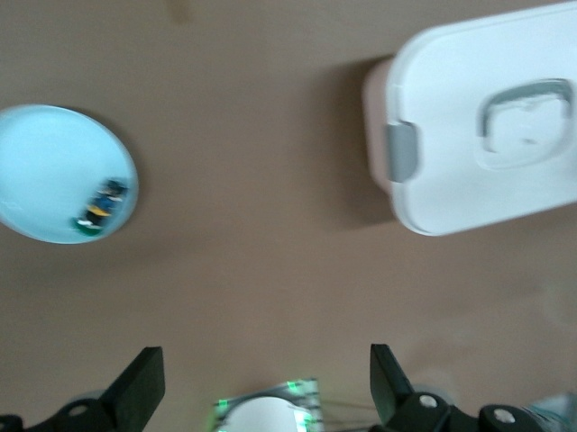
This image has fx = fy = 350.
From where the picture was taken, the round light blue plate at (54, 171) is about 18.4in away.
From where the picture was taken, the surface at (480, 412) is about 4.0in away.
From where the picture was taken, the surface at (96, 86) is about 17.5in away.
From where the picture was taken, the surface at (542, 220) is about 25.6in away.
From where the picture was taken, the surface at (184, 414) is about 25.6in away.
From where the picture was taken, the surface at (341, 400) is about 28.1in away.
